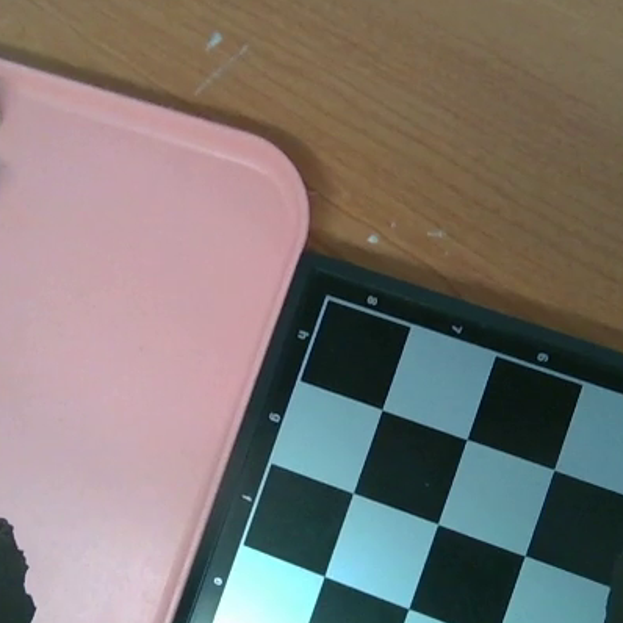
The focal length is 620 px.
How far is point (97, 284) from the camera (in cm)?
24.9
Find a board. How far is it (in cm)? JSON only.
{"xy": [448, 465], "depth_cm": 21.7}
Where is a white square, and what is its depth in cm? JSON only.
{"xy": [442, 376], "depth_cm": 21.9}
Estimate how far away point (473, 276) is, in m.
0.24
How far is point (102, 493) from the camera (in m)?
0.24
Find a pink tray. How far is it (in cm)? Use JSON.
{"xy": [132, 262], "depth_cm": 24.8}
